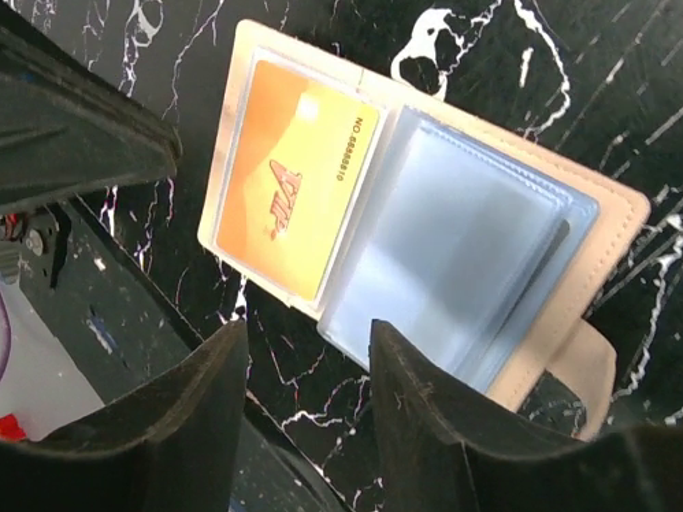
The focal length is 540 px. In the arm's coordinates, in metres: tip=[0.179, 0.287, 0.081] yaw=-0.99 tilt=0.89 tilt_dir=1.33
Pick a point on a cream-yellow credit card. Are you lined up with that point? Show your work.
Cream-yellow credit card: pixel (307, 133)
Where the gripper would land if lowered vertically: (412, 287)
Offset right in the image ≈ -0.048 m
Offset up in the image ≈ 0.053 m
Image right, in the arm's axes = (cos(yaw), sin(yaw)) = (cos(-0.99), sin(-0.99)) = (0.549, -0.836)
Image up, in the arm's axes = (-sin(yaw), cos(yaw)) = (0.836, 0.549)
Move = offset right × image right + offset up × image up = -0.048 × (0.549, -0.836) + 0.053 × (0.836, 0.549) = (0.018, 0.069) m
Target = tip + move = (0.179, 0.287) + (0.018, 0.069) = (0.197, 0.356) m
Length of the move = √(0.018² + 0.069²) = 0.071 m
Lined up (within 0.02 m)? 0.071 ≥ 0.02, so no
